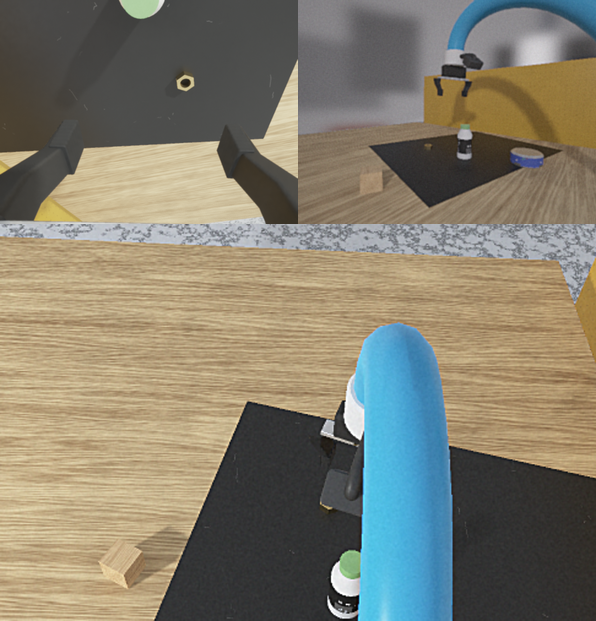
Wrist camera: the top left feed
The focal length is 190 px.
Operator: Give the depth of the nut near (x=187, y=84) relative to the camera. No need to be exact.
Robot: About 310mm.
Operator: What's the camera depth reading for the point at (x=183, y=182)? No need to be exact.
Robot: The depth is 510mm.
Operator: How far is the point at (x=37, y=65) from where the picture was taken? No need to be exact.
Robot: I'd say 297mm.
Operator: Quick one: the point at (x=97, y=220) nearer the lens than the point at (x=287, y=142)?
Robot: no
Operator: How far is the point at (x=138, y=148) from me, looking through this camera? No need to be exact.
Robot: 421mm from the camera.
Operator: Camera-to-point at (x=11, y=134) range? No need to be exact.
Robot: About 395mm.
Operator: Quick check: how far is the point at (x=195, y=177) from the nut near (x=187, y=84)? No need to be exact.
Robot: About 289mm apart.
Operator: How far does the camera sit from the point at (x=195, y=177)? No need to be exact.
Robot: 495mm from the camera.
